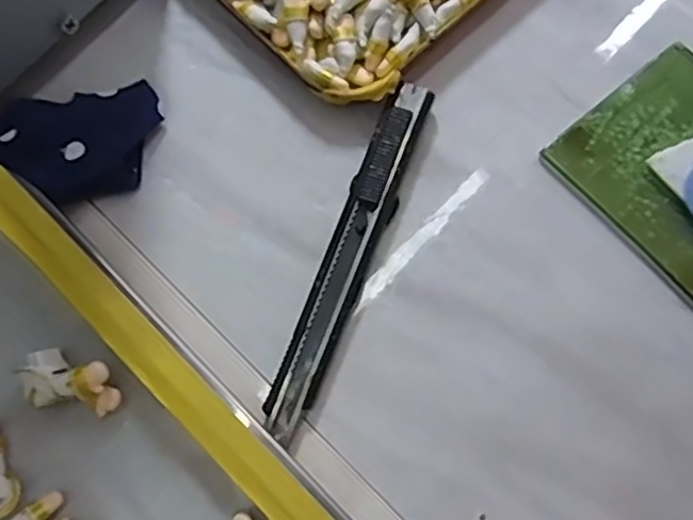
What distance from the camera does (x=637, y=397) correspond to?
0.222 metres

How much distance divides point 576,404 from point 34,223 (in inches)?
7.40

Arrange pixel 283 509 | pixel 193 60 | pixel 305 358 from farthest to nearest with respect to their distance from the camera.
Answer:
pixel 193 60 > pixel 305 358 > pixel 283 509

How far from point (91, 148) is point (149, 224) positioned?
0.112 ft

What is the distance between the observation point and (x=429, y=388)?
0.229m

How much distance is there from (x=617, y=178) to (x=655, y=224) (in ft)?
0.064

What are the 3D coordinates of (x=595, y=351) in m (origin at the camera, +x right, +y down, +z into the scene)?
(0.082, 0.030, 0.226)

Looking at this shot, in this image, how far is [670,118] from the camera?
236 mm

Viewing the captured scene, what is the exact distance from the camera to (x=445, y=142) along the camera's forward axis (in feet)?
0.810

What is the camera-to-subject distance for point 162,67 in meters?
0.259

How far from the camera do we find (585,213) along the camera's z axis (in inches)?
9.35

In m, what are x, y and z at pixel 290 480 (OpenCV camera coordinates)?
(-0.017, 0.066, 0.208)

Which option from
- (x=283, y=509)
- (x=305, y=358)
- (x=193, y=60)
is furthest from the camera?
(x=193, y=60)

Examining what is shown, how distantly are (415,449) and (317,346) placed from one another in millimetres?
47

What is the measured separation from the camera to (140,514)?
0.226 metres

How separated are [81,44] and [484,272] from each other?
17.6 cm

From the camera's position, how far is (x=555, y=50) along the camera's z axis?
0.250m

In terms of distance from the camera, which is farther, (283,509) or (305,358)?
(305,358)

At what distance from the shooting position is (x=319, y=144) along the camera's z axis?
0.250 metres

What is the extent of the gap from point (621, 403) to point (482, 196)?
0.269 ft

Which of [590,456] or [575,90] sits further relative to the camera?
[575,90]

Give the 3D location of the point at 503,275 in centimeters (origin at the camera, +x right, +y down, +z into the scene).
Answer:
(5.4, 0.5, 23.4)

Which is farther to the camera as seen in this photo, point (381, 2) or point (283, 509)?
point (381, 2)
